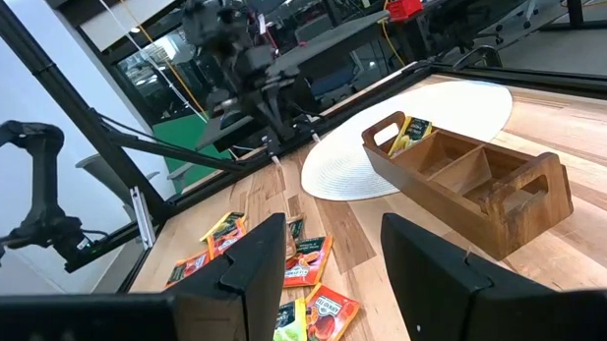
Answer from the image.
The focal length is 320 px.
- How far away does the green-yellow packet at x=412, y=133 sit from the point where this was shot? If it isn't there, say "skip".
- 42.7cm
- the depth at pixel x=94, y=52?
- 361.1cm
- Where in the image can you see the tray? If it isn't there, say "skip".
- x=468, y=180
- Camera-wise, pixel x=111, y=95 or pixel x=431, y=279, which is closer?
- Pixel x=431, y=279
